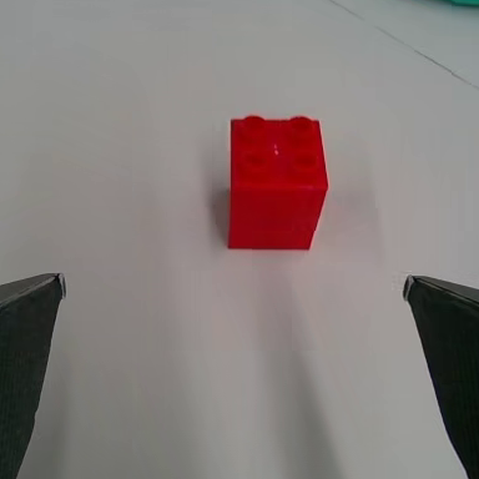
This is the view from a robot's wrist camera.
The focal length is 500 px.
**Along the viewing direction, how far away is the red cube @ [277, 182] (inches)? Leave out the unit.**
6.2

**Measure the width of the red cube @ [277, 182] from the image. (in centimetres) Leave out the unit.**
3.1

